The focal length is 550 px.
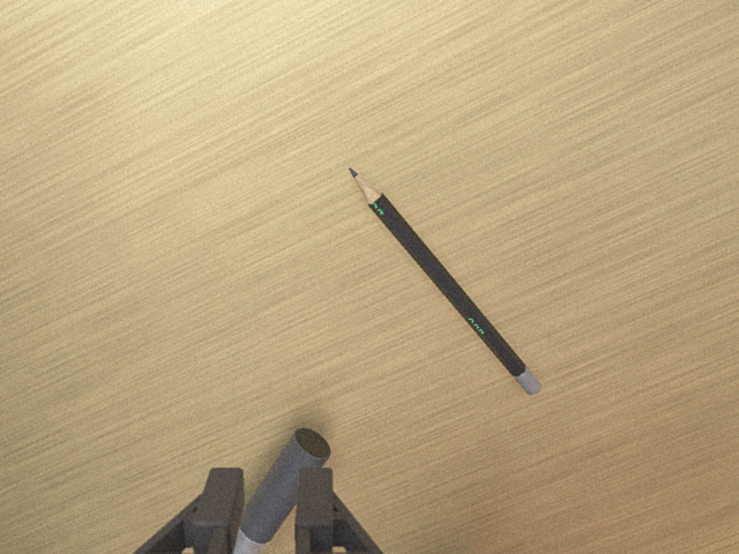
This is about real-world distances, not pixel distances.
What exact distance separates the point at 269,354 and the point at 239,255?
0.04m

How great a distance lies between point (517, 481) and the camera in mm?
259

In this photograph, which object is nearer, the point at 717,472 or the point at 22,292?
the point at 22,292

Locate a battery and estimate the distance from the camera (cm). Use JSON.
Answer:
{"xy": [278, 491], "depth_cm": 23.0}

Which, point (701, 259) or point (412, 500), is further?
point (412, 500)

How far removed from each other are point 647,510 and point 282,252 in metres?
0.21

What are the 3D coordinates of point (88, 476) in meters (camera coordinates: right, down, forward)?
(-0.126, 0.089, 0.242)

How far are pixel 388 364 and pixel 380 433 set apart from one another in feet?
0.11

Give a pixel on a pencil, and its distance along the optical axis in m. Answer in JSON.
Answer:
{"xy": [447, 285], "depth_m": 0.217}

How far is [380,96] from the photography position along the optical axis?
19.9 cm

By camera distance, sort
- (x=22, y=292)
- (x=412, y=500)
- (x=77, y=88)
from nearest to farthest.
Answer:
1. (x=77, y=88)
2. (x=22, y=292)
3. (x=412, y=500)

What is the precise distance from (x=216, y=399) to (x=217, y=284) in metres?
0.05

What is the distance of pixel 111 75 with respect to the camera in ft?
0.62

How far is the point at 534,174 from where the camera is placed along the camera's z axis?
0.697ft

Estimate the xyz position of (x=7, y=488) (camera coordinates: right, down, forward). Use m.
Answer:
(-0.163, 0.096, 0.241)

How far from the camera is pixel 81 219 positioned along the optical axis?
205mm

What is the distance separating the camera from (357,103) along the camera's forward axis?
199 mm

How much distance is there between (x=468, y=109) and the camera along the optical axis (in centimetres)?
20.3

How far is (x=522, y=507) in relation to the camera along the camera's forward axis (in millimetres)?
264
